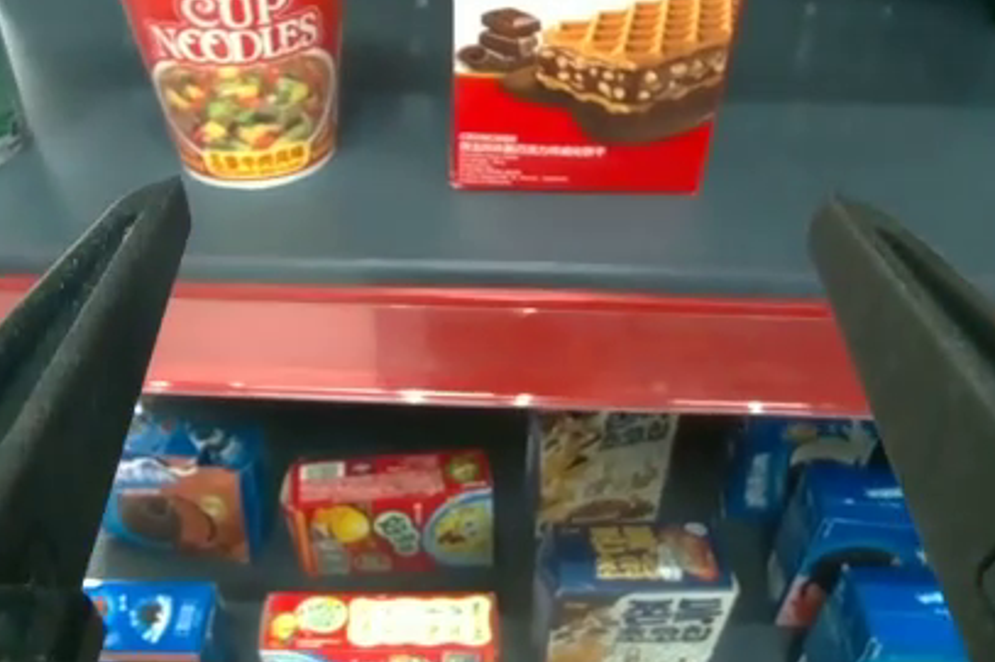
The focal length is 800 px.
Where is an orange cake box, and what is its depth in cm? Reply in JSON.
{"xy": [389, 514], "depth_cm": 59.1}
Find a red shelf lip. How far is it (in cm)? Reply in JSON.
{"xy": [509, 348], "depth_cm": 27.3}
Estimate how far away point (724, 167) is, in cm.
32.9
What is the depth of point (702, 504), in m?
0.658
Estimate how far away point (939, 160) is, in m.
0.343
